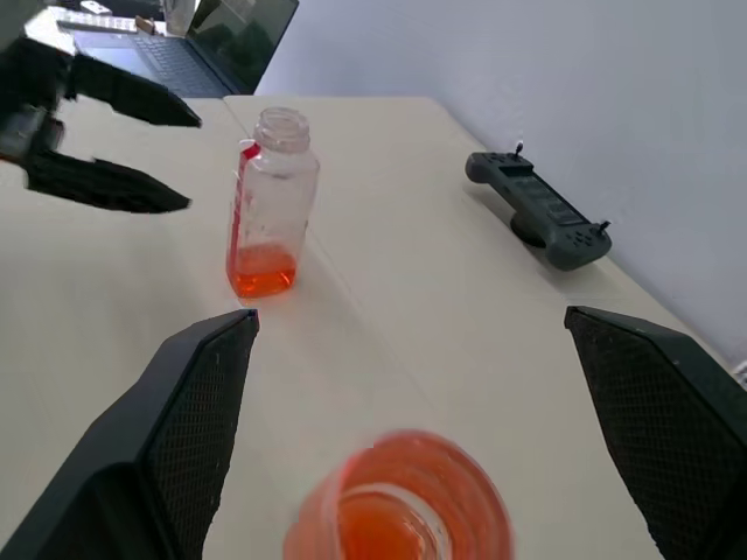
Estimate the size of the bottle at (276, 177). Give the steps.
True size ≈ 15.7 cm
Edges: (262, 296), (285, 109)
Size in pixels = √((285 - 262)² + (296 - 109)²) = 188 px
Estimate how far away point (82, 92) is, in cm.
27.6
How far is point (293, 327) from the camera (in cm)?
38.9
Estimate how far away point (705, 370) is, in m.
0.069
